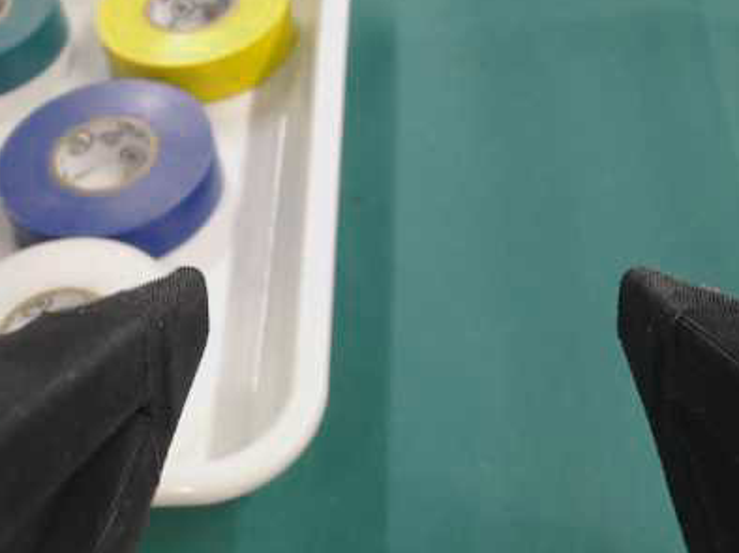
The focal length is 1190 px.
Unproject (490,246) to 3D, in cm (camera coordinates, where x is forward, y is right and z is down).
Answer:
(38.7, 3.9, -1.0)

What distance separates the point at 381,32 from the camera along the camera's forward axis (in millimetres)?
462

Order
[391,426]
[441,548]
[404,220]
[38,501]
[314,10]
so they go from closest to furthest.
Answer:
[38,501], [441,548], [391,426], [404,220], [314,10]

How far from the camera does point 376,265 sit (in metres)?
0.386

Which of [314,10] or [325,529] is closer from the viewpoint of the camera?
[325,529]

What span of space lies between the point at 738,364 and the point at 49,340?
0.235ft

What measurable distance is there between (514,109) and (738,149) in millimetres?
78

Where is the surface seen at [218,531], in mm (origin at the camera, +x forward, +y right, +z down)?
(330, -42, 70)

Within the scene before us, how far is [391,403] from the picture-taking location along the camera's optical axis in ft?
1.154

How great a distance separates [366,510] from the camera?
0.330 metres

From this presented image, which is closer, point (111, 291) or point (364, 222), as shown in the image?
point (111, 291)

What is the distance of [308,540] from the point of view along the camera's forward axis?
12.83 inches

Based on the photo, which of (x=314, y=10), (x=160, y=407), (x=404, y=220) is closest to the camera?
(x=160, y=407)

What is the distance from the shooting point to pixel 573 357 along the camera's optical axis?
1.170 feet

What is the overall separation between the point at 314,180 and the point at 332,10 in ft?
0.272

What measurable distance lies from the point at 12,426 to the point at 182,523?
0.757 feet

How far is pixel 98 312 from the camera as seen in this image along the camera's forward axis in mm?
141

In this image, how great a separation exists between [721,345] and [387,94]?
32.8 centimetres

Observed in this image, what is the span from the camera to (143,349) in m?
0.143

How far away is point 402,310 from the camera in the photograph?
37.4 cm

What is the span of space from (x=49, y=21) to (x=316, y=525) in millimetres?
236

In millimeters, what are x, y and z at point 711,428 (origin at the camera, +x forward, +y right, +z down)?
(123, 35, 16)

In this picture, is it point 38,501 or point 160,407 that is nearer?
point 38,501
